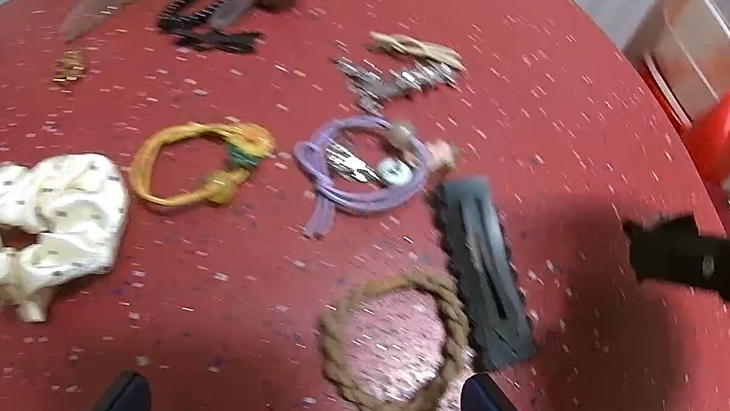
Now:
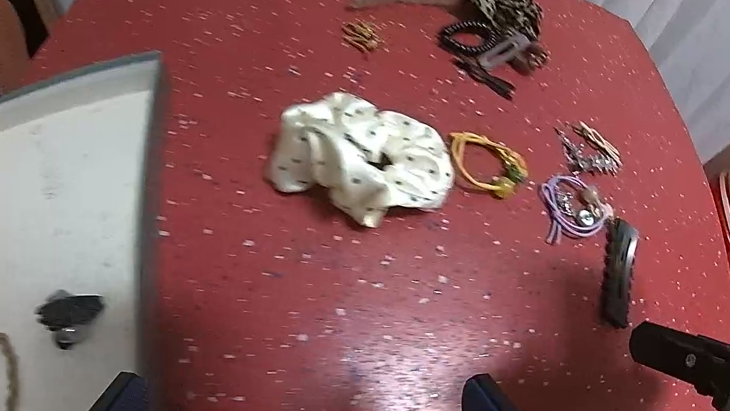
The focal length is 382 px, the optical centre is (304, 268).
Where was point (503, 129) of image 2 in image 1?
[238, 98]
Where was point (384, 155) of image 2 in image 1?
[44, 220]
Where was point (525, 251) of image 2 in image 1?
[274, 272]
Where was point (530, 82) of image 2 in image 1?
[292, 16]
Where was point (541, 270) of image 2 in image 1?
[308, 293]
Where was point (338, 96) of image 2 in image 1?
out of view
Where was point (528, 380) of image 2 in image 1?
out of view
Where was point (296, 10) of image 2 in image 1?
[22, 71]
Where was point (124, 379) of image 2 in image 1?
on the gripper
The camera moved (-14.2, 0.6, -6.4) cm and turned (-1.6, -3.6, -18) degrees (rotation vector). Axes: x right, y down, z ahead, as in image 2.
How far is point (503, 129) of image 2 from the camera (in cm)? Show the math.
Same point in image 1: (238, 98)
Lens distortion: too large to triangulate
Estimated depth ~ 24.3 cm
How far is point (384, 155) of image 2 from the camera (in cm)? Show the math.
Same point in image 1: (44, 220)
Lens distortion: too large to triangulate
Estimated depth ~ 21.4 cm
